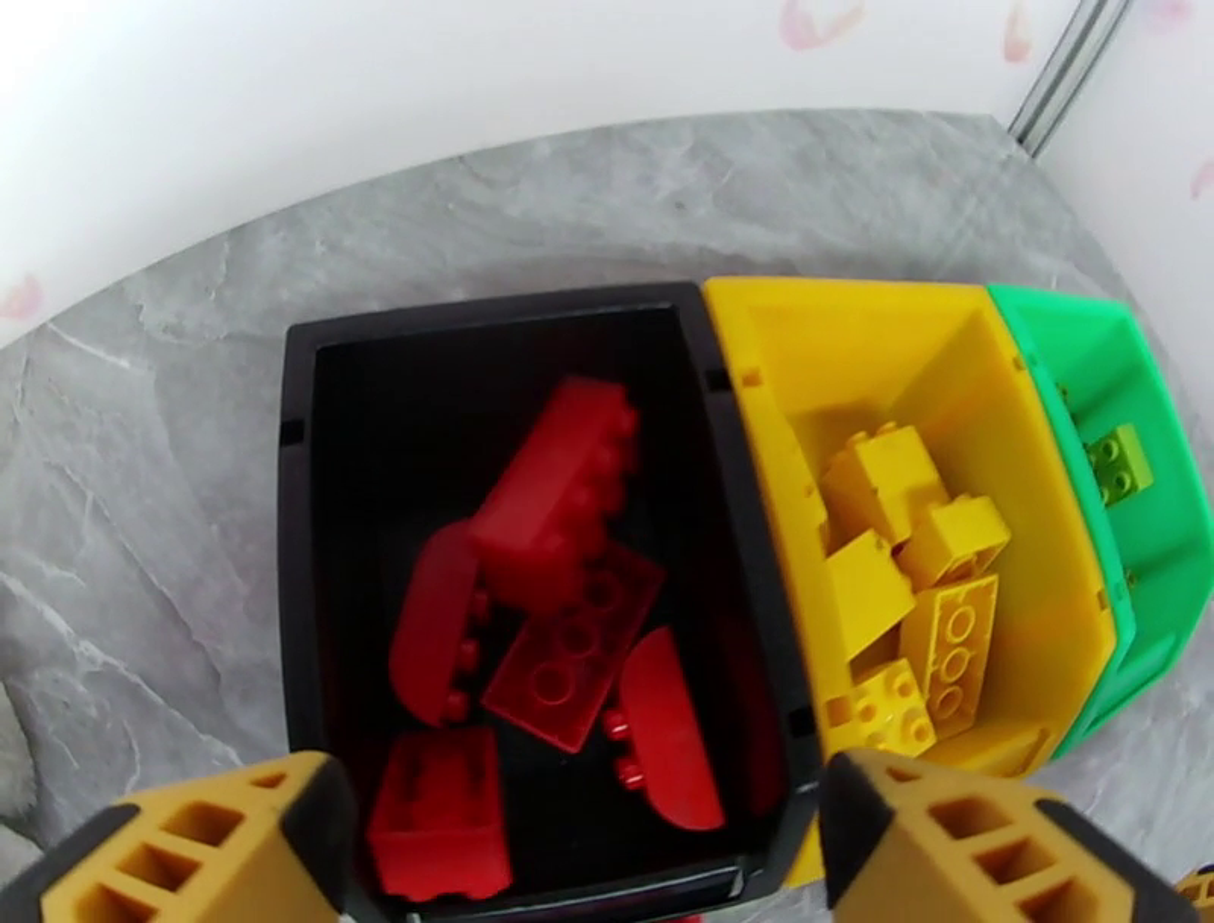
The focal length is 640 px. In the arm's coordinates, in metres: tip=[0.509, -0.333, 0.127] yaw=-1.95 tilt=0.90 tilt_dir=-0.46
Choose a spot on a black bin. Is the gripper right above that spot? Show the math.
Black bin: at (301, 501)
Going straight down, the gripper lands at: (559, 765)
Gap right in the image ≈ -0.067 m
Gap up in the image ≈ 0.060 m
Image right, in the arm's axes = (cos(yaw), sin(yaw)) = (cos(-1.95), sin(-1.95)) = (-0.370, -0.929)
Image up, in the arm's axes = (-sin(yaw), cos(yaw)) = (0.929, -0.370)
Move = gap right · image right + gap up · image up = -0.067 · (-0.370, -0.929) + 0.060 · (0.929, -0.370) = (0.081, 0.040) m
Target = tip + move = (0.509, -0.333) + (0.081, 0.040) = (0.590, -0.293) m
Distance to move = √(0.081² + 0.040²) = 0.090 m
Lined up (within 0.02 m)? 0.090 ≥ 0.02, so no
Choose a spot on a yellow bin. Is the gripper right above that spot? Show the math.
Yellow bin: at (912, 328)
Going straight down, the gripper lands at: (559, 765)
Gap right in the image ≈ 0.120 m
Gap up in the image ≈ 0.136 m
Image right, in the arm's axes = (cos(yaw), sin(yaw)) = (cos(-1.95), sin(-1.95)) = (-0.370, -0.929)
Image up, in the arm's axes = (-sin(yaw), cos(yaw)) = (0.929, -0.370)
Move = gap right · image right + gap up · image up = 0.120 · (-0.370, -0.929) + 0.136 · (0.929, -0.370) = (0.082, -0.162) m
Target = tip + move = (0.509, -0.333) + (0.082, -0.162) = (0.591, -0.495) m
Distance to move = √(0.082² + (-0.162)²) = 0.182 m
Lined up (within 0.02 m)? 0.182 ≥ 0.02, so no
